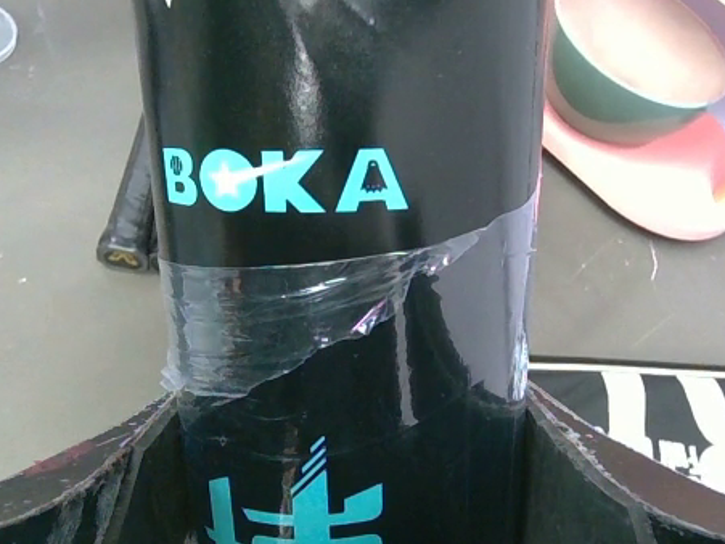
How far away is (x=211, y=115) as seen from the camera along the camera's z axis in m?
0.080

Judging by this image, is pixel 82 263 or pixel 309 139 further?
pixel 82 263

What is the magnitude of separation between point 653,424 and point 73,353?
355 mm

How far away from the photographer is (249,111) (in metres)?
0.079

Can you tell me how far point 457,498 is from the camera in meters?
0.098

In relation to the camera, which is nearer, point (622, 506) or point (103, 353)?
point (622, 506)

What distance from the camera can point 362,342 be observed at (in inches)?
3.37

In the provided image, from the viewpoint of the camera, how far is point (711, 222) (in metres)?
0.518

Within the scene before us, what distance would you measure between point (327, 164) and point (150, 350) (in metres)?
0.315

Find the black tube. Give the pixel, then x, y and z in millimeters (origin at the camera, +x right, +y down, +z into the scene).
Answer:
[344,71], at (-2, -24, 76)

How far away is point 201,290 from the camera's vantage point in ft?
0.292

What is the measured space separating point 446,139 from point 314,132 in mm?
17

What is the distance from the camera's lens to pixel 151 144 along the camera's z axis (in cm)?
9.2

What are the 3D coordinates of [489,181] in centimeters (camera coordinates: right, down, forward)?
(1.7, -1.2, 8.7)

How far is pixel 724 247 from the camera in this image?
1.779ft

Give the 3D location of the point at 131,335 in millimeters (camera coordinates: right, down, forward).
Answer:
(-135, 37, 367)

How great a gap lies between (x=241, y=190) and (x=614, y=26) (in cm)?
49.2
